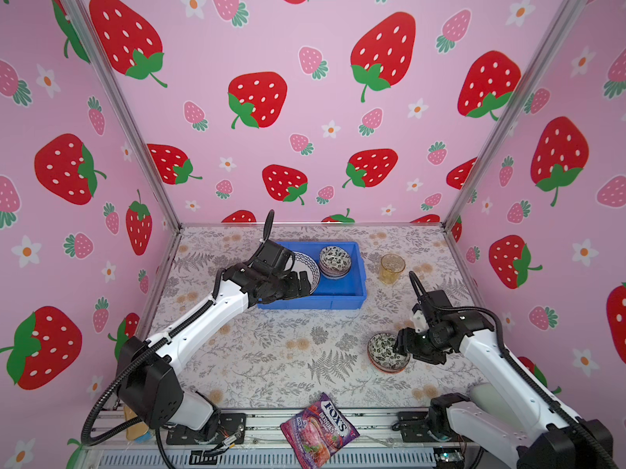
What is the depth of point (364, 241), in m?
1.191
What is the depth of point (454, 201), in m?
1.186
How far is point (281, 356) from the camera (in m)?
0.883
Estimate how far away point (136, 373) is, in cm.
46.8
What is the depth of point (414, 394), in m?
0.812
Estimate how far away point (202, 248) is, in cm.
116.0
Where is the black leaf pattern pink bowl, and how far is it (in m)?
(335, 262), 1.053 m
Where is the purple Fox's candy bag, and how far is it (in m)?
(321, 428), 0.731 m
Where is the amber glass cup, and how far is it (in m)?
(390, 264), 1.057 m
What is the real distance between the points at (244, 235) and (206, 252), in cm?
17.0
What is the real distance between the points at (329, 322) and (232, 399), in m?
0.374
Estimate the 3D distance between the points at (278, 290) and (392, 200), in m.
0.746
